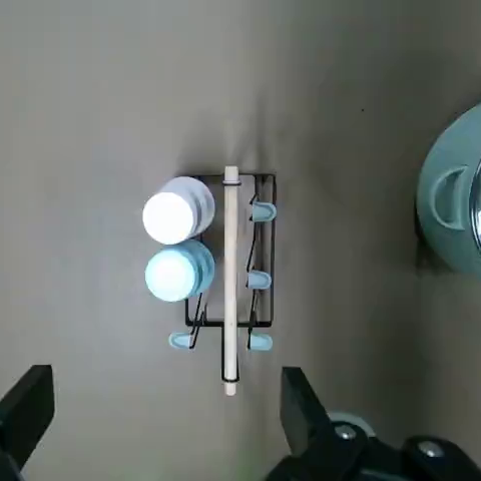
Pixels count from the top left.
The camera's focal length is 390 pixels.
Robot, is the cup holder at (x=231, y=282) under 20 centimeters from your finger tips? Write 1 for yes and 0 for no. 0
